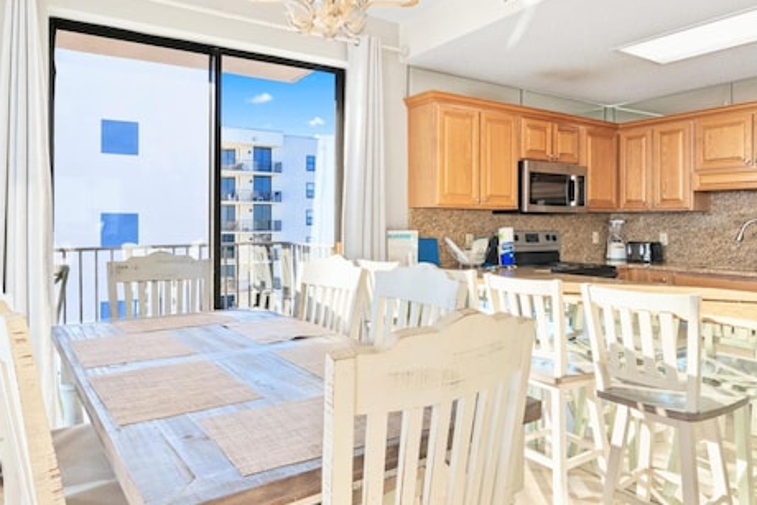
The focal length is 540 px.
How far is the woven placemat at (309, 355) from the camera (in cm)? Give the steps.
Endpoints: (279, 348), (352, 344)
Physical span ~ 23.2 cm
Span in the image = sqrt((352 - 279)**2 + (348 - 344)**2) = 73 px
Distance = focal length * physical span / span in the image = 540 * 23.2 / 73 = 171.6 cm
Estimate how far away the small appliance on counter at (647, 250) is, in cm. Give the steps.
Endpoints: (626, 252), (663, 252)
Physical span ~ 33.9 cm
Span in the image = 663 - 626 = 37 px
Distance = focal length * physical span / span in the image = 540 * 33.9 / 37 = 494.8 cm
